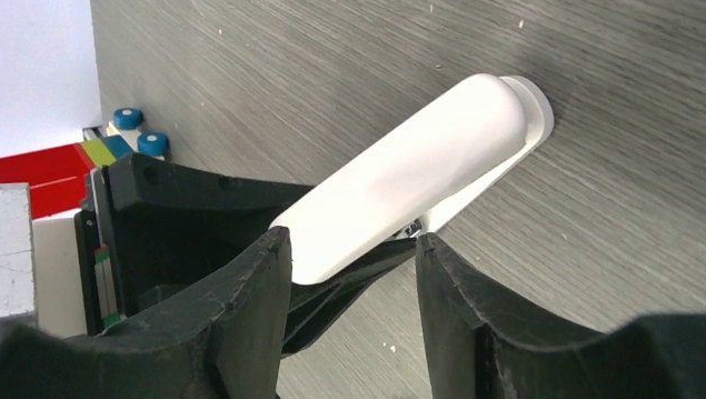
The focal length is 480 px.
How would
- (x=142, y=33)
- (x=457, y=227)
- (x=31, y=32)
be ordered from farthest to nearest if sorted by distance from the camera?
(x=31, y=32) → (x=142, y=33) → (x=457, y=227)

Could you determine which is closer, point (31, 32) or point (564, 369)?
point (564, 369)

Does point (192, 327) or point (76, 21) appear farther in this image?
point (76, 21)

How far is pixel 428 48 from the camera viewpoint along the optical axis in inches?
8.21

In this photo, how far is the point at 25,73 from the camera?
2.021ft

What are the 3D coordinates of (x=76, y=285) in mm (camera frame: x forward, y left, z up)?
(163, 93, -29)

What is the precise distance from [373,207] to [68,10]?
61.8 cm

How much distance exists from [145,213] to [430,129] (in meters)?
0.107

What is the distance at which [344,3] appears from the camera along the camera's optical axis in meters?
0.239

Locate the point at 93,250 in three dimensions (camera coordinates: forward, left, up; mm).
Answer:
(170, 91, -18)

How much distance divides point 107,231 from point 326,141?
0.462 feet

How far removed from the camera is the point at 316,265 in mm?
177

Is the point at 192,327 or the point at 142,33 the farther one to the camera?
the point at 142,33

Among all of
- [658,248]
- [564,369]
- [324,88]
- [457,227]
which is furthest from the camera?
[324,88]

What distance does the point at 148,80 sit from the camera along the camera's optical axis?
18.35 inches

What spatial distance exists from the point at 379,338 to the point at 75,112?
608mm

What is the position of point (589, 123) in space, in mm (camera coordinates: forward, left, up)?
(166, -83, 27)

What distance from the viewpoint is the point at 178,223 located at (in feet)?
0.615

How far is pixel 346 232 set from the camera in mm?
172

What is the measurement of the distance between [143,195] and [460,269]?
119 millimetres

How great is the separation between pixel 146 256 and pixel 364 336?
0.172m

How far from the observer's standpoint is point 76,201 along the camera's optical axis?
431 millimetres

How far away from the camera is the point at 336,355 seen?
1.133 feet
